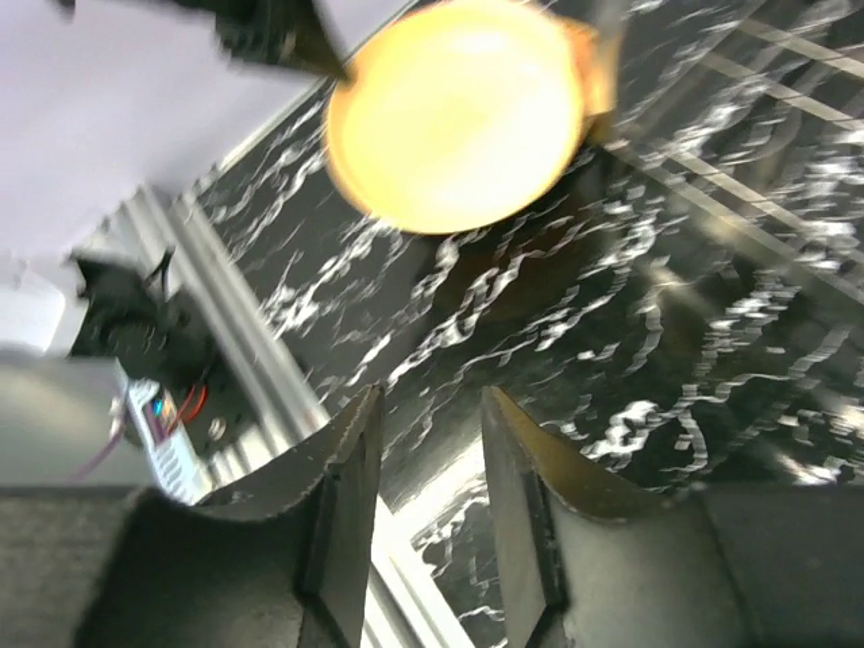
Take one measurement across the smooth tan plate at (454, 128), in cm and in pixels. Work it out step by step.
Real span ≈ 20.4 cm
Opposite edges: (326, 116), (581, 116)
Span in the image = 581 − 326 = 255 px
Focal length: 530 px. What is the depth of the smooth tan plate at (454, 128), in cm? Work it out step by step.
Depth = focal length × real span / span in the image = 530 × 20.4 / 255 = 42.4 cm
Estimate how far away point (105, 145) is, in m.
0.636
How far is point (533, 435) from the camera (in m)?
0.105
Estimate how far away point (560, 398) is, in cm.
39.8
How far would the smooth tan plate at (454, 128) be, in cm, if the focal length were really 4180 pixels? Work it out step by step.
Depth = focal length × real span / span in the image = 4180 × 20.4 / 255 = 334.4 cm
